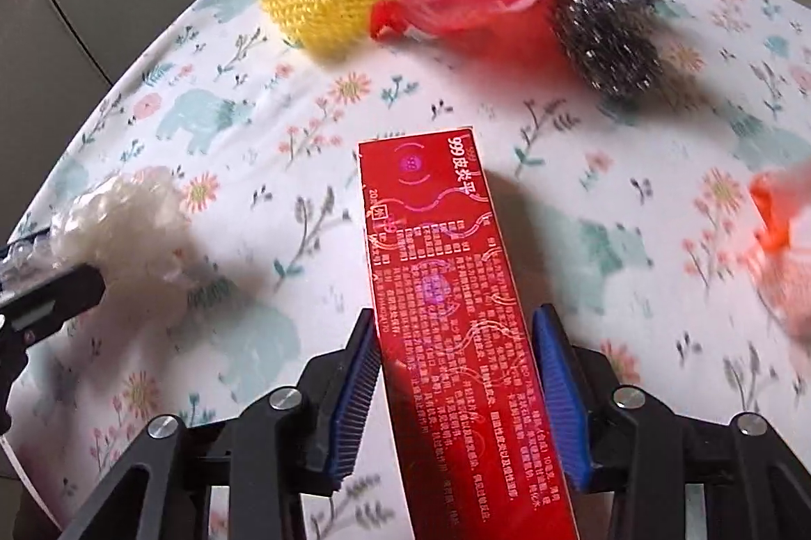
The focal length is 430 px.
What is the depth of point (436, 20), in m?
0.172
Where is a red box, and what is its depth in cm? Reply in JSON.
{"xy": [480, 468], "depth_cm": 8.9}
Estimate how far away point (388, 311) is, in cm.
11.2
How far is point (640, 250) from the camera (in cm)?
14.6
